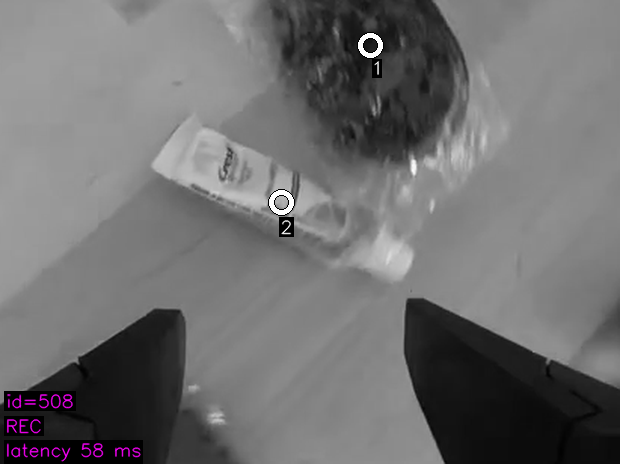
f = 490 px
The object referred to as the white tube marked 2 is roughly 100 millimeters long.
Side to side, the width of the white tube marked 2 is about 21 millimeters.
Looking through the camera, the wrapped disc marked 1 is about 191 millimeters away.
